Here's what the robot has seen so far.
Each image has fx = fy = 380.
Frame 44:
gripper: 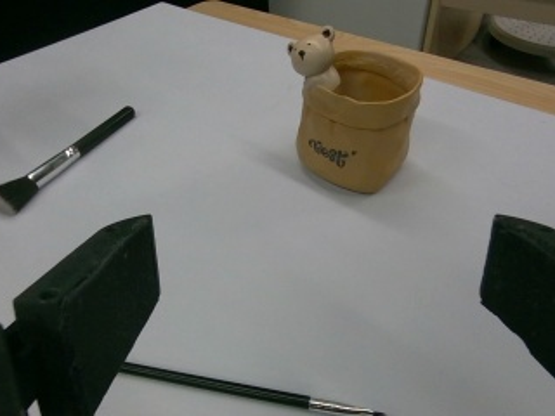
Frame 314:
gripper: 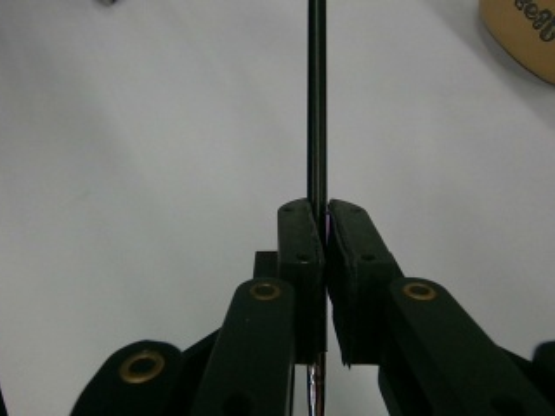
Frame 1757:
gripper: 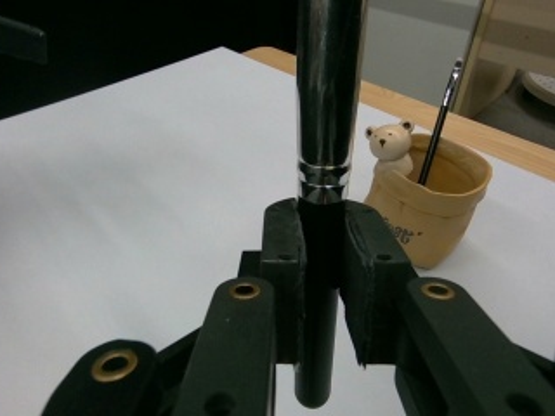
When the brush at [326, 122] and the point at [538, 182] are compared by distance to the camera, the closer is the brush at [326, 122].
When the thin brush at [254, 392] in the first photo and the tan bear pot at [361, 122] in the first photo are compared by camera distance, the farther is the tan bear pot.
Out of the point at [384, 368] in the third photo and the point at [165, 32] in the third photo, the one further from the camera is the point at [165, 32] in the third photo.
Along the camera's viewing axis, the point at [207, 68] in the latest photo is 0.587m out.
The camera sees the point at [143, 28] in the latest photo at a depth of 1.097m.
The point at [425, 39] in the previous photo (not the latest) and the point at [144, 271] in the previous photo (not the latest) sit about 0.198m from each other.
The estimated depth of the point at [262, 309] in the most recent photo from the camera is 0.061m.
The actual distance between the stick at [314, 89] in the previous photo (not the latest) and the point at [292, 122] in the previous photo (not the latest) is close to 0.115m.
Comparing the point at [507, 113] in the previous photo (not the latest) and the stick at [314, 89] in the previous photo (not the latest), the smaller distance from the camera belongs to the stick at [314, 89] in the previous photo (not the latest).
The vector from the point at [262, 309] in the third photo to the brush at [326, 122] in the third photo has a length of 0.036m.
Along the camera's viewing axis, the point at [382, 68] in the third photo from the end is 0.267m out.
